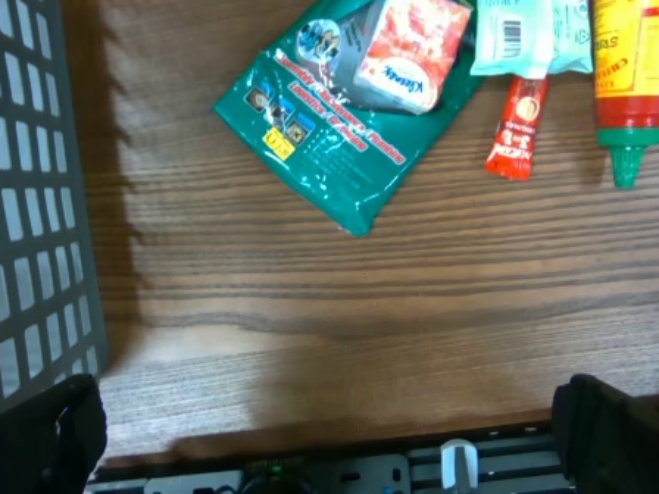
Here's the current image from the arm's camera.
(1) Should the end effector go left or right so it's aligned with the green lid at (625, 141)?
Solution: Right.
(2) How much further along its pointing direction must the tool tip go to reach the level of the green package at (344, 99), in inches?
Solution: 10.3 in.
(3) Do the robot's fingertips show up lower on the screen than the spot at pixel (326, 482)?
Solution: No.
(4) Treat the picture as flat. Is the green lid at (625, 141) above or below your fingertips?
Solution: Above.
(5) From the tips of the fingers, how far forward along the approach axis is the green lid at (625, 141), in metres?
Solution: 0.247 m.
